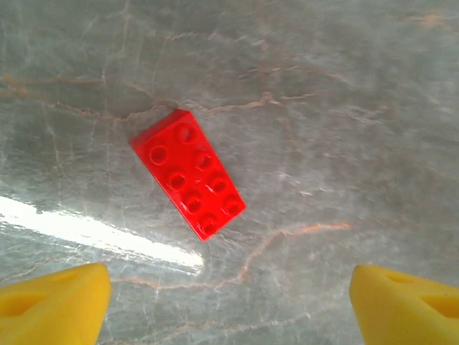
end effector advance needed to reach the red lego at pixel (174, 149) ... 5.4 cm
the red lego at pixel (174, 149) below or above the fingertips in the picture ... Above
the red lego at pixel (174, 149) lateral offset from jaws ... Left by 2.6 cm
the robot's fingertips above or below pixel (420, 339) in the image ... Above
